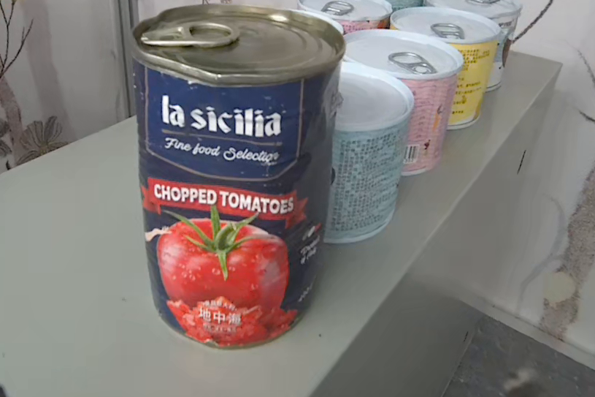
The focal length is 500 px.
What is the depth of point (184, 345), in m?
0.193
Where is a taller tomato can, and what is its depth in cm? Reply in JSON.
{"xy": [236, 72], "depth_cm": 14.4}
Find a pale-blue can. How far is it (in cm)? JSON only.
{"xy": [377, 99], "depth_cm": 24.4}
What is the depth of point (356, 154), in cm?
22.2
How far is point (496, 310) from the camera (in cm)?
71.0
